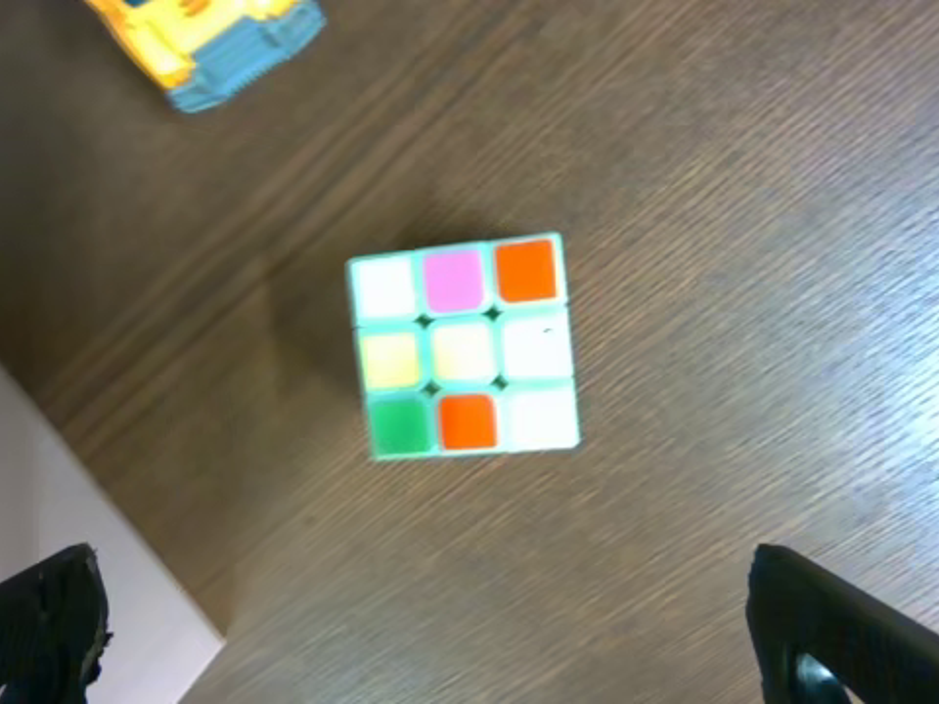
- Once the picture is given a quarter turn to the left, is the yellow toy vehicle positioned lower or higher than the colour cube located at [460, 306]?
= lower
- Would pushing the colour cube located at [460, 306] away from the yellow toy vehicle send it rightward in this image?
= yes
